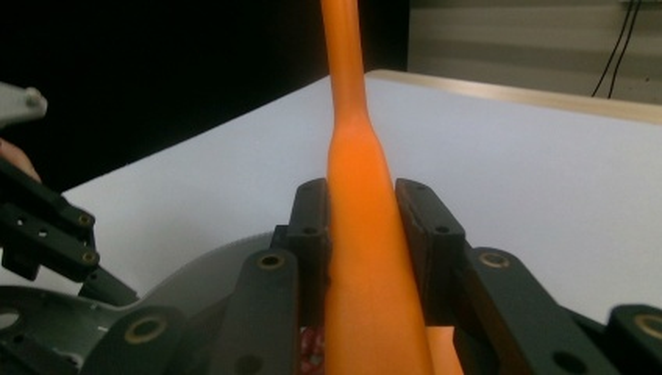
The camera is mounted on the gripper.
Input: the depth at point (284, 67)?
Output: 0.920 meters.
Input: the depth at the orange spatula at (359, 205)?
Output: 0.094 meters.
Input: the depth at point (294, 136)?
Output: 0.373 meters.
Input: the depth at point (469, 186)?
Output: 0.260 meters.
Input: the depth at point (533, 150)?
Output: 0.289 meters.
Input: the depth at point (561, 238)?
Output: 0.206 meters.
